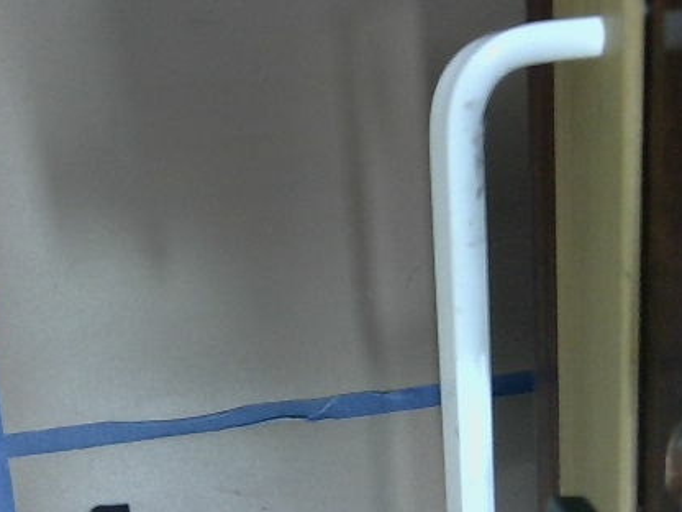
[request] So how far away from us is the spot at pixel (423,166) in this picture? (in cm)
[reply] It's roughly 30.8 cm from the lens.
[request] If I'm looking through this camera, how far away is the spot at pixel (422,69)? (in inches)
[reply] It's 11.8 in away.
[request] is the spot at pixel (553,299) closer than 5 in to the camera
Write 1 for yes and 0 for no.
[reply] 0
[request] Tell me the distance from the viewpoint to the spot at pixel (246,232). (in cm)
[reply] Estimated at 29.6 cm.
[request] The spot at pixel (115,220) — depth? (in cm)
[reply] The spot at pixel (115,220) sits about 28.3 cm away.
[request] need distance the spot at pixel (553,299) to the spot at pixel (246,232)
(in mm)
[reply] About 147 mm, straight-line.
